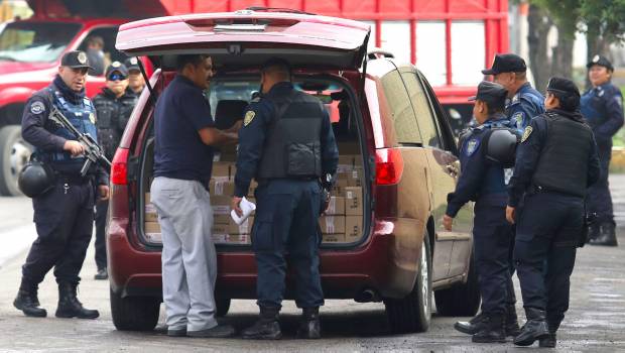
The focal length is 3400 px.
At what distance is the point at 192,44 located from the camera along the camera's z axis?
60.8 feet

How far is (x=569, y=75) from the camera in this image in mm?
66937

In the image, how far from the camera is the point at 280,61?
18.8 meters

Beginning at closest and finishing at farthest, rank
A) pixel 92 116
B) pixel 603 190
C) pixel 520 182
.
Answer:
pixel 520 182, pixel 92 116, pixel 603 190

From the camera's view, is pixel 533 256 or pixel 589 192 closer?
pixel 533 256

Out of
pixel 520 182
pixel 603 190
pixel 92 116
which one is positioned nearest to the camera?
pixel 520 182

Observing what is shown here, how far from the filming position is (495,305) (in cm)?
1903

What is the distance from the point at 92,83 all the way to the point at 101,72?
167 centimetres

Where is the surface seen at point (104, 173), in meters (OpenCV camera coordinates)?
(-1.39, -0.02, 22.72)

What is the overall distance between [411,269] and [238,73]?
164cm

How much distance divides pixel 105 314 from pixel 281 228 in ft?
13.2

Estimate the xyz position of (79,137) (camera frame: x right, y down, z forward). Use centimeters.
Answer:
(-152, -25, 2216)

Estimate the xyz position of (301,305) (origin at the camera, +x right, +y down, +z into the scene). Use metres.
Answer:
(-0.06, 0.71, 18.75)

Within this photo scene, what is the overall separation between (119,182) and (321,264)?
1.30 m

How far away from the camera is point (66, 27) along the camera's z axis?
44344 mm

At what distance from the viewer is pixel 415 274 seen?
62.3ft

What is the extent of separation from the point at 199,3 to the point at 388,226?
28.2 m

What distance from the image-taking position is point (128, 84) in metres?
28.2

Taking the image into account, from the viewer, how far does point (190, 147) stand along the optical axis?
62.8ft

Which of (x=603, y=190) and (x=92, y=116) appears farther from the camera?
(x=603, y=190)

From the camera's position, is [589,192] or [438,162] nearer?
[438,162]

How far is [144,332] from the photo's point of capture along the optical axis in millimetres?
19953

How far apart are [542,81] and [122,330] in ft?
162
